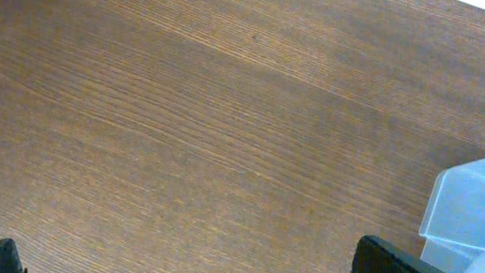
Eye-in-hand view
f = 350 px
Operator: fingertips to the container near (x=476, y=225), forward component along the gripper's pointing direction only? Tell me briefly.
Robot: Around 0.168 m forward.
Operator: Is the container on the left or right of the gripper as seen in the photo? Answer in a sentence.
Robot: I'm going with right.
